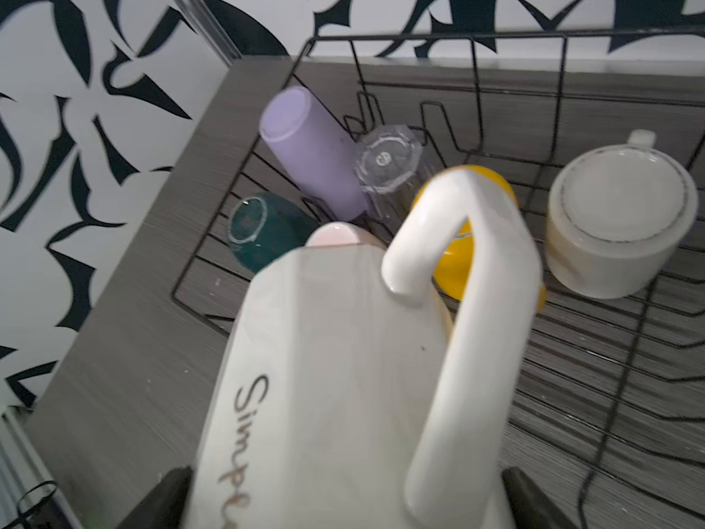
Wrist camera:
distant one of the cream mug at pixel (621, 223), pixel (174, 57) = pixel (174, 57)
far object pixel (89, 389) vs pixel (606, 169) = pixel (89, 389)
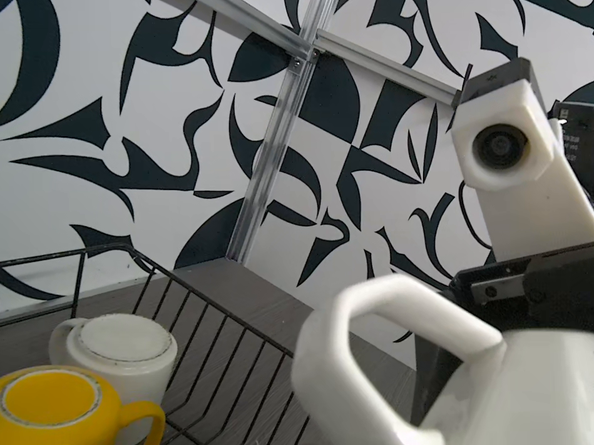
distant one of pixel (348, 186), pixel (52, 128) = pixel (348, 186)
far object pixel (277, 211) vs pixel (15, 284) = pixel (277, 211)
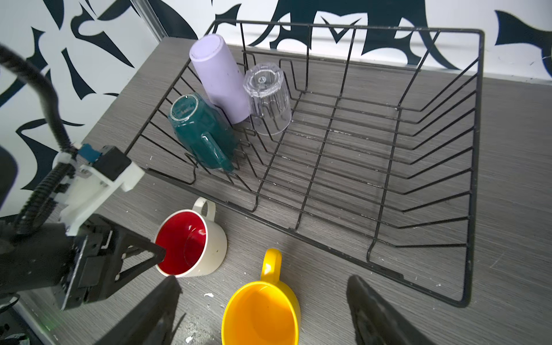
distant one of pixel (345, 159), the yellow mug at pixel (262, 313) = pixel (345, 159)
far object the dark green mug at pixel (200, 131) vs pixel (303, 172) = pixel (303, 172)
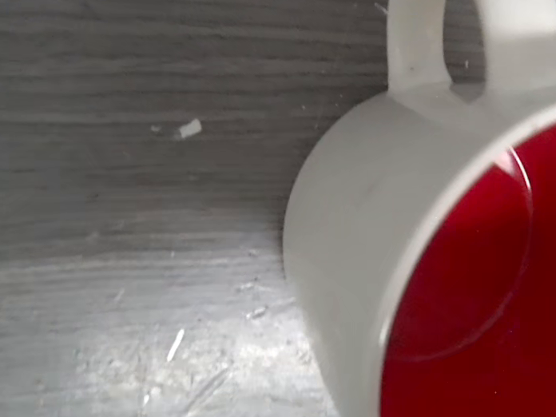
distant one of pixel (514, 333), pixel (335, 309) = pixel (514, 333)
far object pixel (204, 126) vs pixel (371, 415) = pixel (204, 126)
